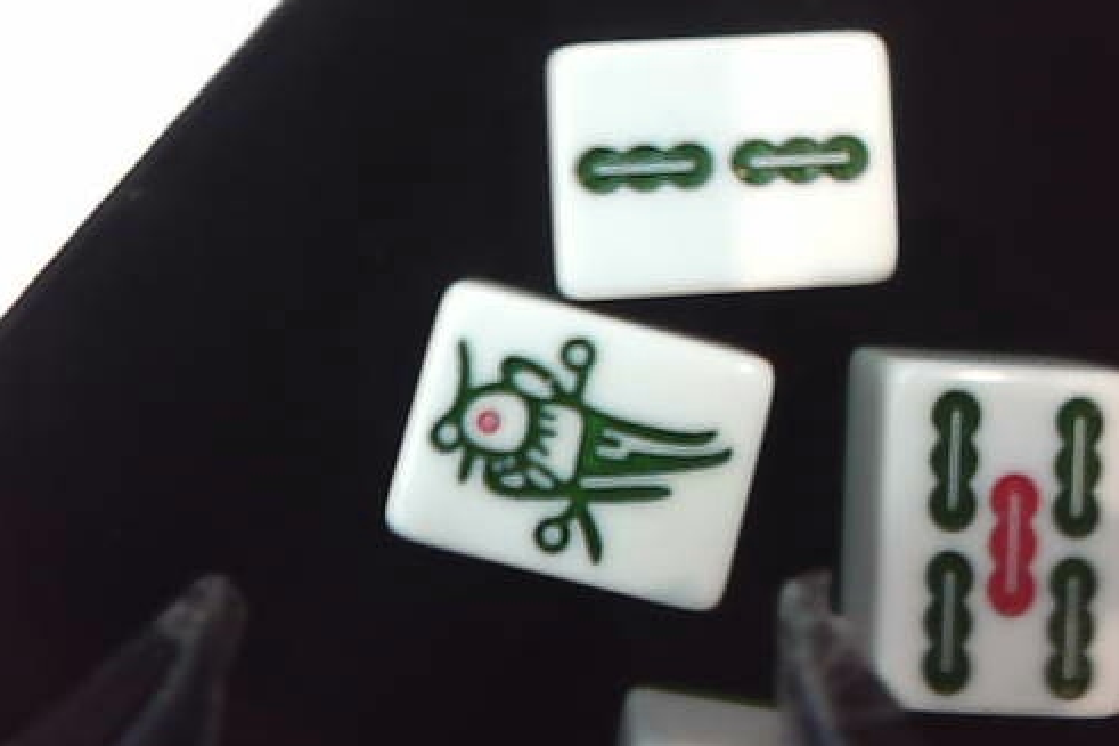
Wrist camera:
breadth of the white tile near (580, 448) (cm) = 4
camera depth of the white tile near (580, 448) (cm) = 13
